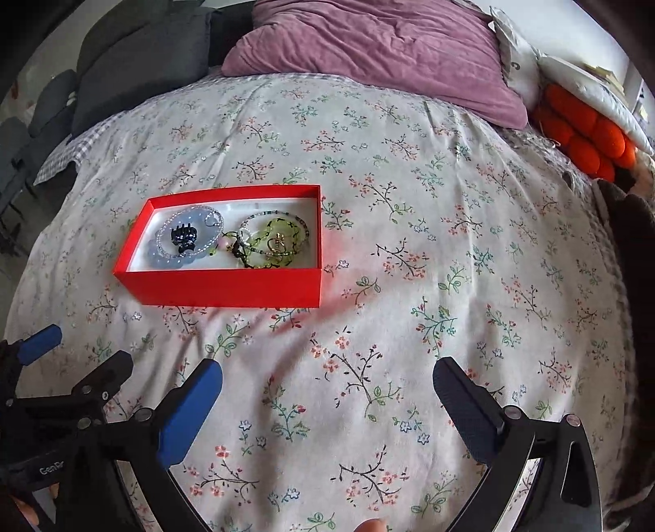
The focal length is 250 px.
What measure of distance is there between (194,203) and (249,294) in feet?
0.375

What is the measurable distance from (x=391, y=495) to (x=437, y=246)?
23.6 cm

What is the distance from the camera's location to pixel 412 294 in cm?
21.5

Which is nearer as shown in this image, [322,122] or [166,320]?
[166,320]

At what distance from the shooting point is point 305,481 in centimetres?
14.0

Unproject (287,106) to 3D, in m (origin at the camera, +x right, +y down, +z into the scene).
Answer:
(-0.066, -0.293, 0.326)

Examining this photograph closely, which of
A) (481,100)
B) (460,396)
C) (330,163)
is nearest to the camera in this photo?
(460,396)

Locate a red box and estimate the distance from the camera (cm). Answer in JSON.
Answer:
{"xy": [229, 286], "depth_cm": 17.8}

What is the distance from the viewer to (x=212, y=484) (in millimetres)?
134

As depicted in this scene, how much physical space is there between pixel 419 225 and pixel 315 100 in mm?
282

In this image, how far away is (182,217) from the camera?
201 mm

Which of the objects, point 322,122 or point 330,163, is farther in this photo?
point 322,122

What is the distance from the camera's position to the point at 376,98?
349 mm

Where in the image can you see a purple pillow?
(368,53)

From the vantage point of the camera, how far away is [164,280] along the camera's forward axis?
0.167 m

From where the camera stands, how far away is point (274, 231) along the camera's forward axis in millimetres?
203

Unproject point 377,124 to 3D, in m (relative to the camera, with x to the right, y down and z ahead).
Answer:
(0.076, -0.254, 0.325)

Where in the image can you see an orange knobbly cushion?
(585, 131)

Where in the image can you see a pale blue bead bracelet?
(179, 255)

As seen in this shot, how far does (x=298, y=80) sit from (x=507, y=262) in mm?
494

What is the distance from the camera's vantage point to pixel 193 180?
0.281 meters
